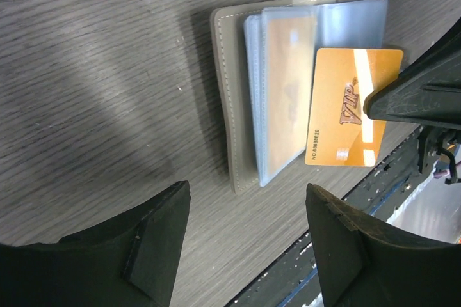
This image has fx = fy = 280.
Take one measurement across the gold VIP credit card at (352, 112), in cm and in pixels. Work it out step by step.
Real size ≈ 8.3 cm
Edge pixels: (347, 165), (360, 49)
Apparent size = √((360 - 347)² + (165 - 49)²) = 117 px
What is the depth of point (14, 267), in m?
0.044
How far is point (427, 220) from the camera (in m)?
0.509
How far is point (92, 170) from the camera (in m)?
0.127
